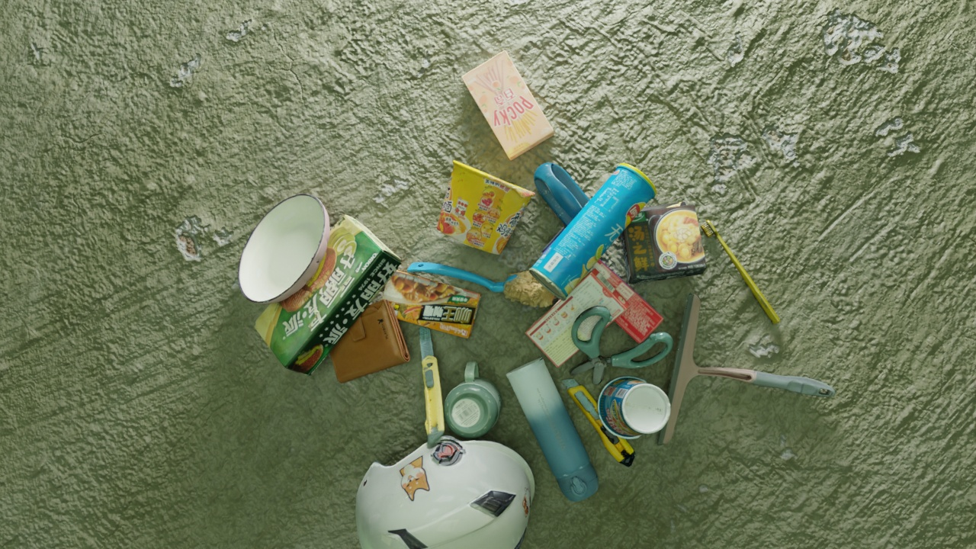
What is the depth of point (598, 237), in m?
0.989
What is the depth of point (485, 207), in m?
1.022
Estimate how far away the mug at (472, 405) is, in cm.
107.5
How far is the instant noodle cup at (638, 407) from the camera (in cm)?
104.0
